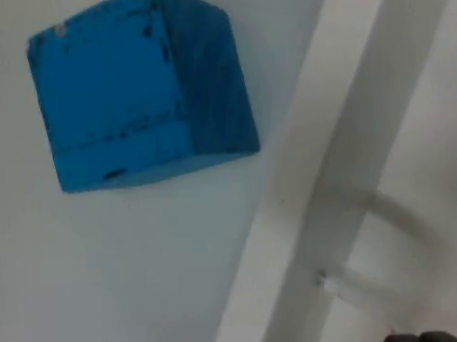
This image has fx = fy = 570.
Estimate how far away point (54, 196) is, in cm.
26.7
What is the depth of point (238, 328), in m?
0.157
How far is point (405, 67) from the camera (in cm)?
16.2
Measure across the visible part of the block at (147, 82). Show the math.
True size ~ 7.0 cm
Endpoints: (40, 110), (238, 59)
Size in pixels = sqrt((238 - 40)**2 + (110 - 59)**2) = 204 px
